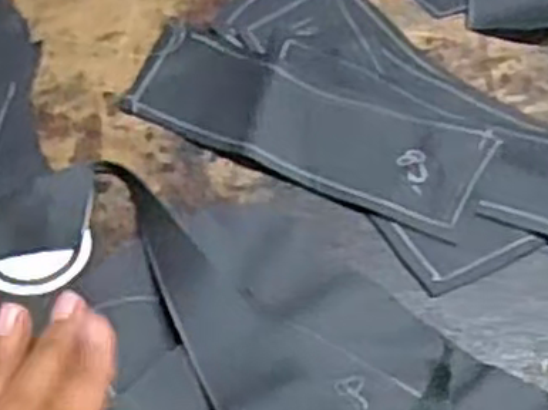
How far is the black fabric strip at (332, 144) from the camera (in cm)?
38.0
